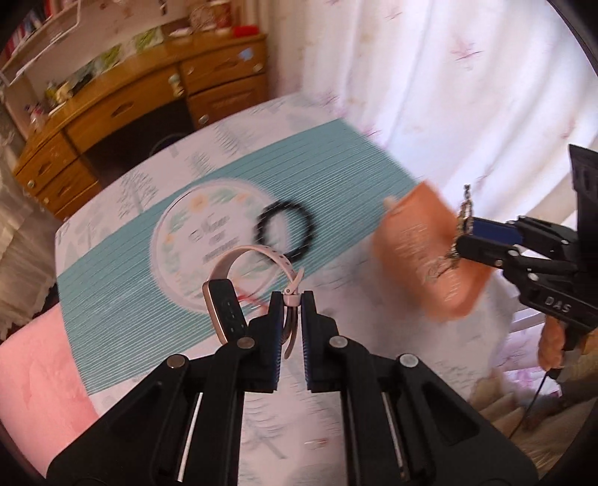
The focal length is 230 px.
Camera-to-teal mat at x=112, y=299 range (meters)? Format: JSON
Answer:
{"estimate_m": 0.254}
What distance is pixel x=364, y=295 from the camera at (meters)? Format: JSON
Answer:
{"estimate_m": 0.271}
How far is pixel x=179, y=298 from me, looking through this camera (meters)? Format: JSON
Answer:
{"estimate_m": 0.264}
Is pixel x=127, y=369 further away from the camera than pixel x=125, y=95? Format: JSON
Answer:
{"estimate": false}
